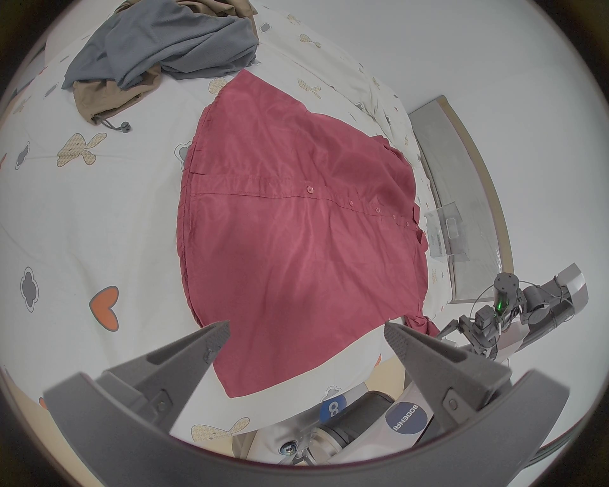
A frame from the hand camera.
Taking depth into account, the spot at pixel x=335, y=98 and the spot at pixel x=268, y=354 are 67cm apart.
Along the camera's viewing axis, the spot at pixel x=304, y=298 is 20cm out.
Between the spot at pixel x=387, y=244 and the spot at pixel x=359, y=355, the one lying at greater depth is the spot at pixel x=387, y=244.
